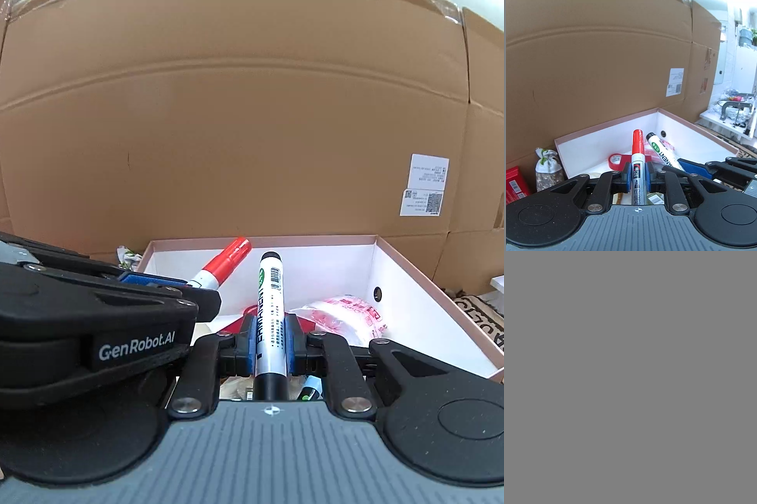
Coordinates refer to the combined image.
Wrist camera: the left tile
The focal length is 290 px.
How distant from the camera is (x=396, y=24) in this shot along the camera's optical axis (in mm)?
252

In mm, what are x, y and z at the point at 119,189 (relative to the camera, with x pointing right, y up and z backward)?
(-158, 74, -316)

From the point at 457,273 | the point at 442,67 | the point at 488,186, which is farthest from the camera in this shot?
the point at 457,273

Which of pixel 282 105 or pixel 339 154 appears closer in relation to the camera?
pixel 282 105

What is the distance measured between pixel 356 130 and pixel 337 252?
0.163 m

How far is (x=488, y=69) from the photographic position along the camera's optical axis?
27.6 cm

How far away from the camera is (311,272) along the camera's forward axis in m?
0.386

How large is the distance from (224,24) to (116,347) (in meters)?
0.329

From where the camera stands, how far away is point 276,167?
326 mm

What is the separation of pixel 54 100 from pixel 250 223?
0.300 metres

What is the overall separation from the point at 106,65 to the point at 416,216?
457mm

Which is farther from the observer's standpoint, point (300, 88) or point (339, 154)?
point (339, 154)

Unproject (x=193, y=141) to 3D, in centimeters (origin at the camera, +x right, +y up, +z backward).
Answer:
(-6.7, 12.2, -30.3)

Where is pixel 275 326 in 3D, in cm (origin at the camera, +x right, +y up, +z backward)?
(1.0, -3.4, -12.9)

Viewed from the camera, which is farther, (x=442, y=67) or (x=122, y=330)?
(x=442, y=67)

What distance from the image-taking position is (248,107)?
0.292 m

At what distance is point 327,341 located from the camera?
0.095 meters

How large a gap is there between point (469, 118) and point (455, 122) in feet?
0.113

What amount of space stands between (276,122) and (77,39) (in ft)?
0.896

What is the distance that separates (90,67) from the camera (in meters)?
0.247

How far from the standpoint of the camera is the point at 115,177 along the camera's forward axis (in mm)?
309

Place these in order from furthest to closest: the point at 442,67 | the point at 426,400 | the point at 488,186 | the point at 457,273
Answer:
the point at 457,273 > the point at 488,186 > the point at 442,67 > the point at 426,400

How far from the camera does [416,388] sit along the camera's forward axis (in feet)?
0.185
